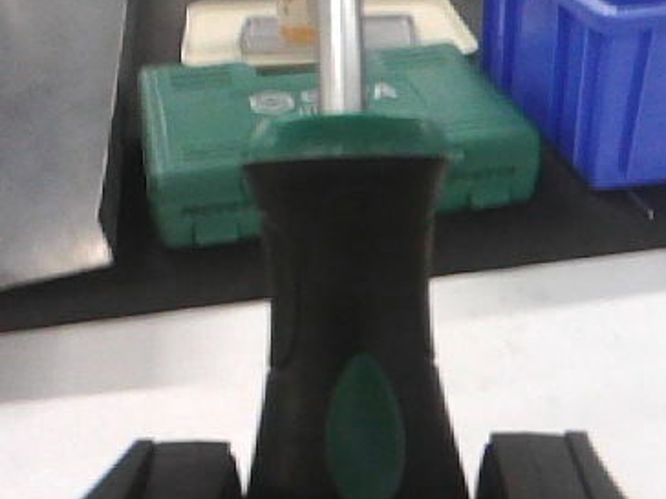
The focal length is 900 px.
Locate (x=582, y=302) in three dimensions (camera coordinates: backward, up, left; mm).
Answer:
(-746, -44, -208)

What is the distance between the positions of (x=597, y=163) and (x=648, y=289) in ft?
0.418

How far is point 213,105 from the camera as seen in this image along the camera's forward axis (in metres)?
0.845

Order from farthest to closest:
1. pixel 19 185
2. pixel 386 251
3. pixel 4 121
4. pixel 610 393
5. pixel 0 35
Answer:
1. pixel 0 35
2. pixel 4 121
3. pixel 19 185
4. pixel 610 393
5. pixel 386 251

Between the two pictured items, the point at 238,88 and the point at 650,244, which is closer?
the point at 650,244

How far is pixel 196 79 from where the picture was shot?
2.953ft

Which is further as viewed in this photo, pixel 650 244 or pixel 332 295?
pixel 650 244

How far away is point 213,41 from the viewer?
1218 millimetres

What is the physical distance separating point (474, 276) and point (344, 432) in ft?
2.254

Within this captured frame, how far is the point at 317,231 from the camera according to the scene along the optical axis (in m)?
0.109

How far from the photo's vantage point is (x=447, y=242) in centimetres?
79.4

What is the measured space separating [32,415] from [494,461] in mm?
603

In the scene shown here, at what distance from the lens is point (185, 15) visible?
1345 mm

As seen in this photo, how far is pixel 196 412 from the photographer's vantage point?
649mm

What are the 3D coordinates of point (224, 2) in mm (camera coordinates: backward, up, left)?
(-1398, 376, 165)

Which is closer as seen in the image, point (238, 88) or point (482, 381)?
point (482, 381)

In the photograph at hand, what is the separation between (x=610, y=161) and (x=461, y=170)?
142mm

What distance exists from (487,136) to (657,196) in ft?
0.600

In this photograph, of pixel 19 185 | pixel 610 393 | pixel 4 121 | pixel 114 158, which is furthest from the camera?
pixel 4 121

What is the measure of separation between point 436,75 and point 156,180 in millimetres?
313

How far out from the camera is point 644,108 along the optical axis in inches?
31.11

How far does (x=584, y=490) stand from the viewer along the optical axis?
0.101 meters

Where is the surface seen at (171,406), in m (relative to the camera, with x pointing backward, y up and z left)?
(-0.656, -0.114, 0.117)
